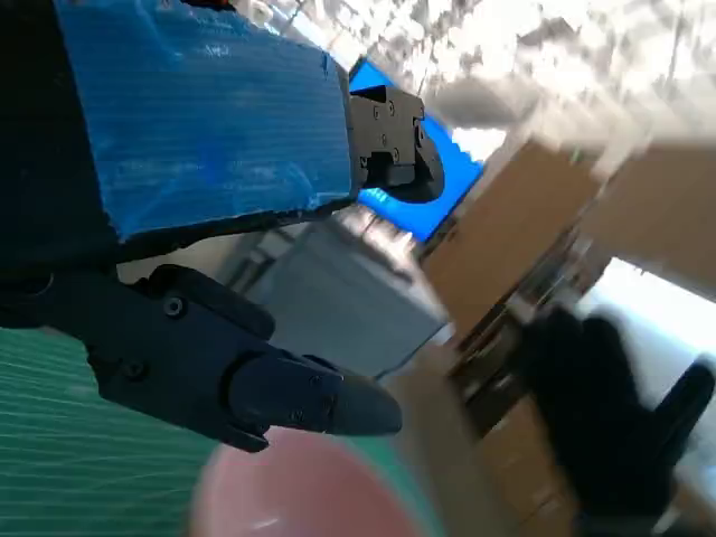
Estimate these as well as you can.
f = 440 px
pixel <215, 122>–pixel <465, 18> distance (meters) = 4.243
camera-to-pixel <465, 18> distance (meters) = 3.634
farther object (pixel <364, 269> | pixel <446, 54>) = pixel <446, 54>
